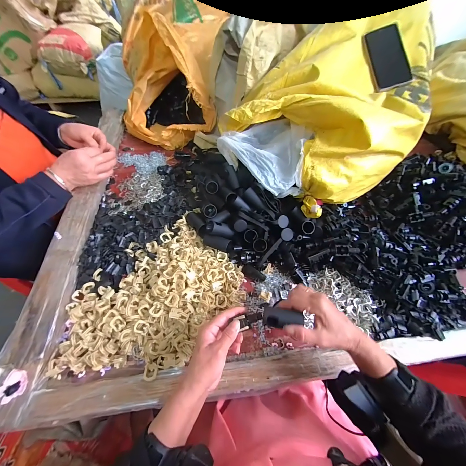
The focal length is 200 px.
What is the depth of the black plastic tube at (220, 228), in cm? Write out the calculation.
Edges: (206, 226), (234, 232)
Actual size across the line of sight ≈ 6.6 cm
Apparent size = sqrt((234 - 206)^2 + (232 - 226)^2) = 29 px
Distance from the camera = focal length * actual size / apparent size = 200 * 6.6 / 29 = 45.5 cm
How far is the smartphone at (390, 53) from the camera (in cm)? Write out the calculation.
Edges: (377, 28), (396, 87)
Actual size across the line of sight ≈ 15.0 cm
Apparent size = sqrt((396 - 377)^2 + (87 - 28)^2) = 62 px
Distance from the camera = focal length * actual size / apparent size = 200 * 15.0 / 62 = 48.4 cm
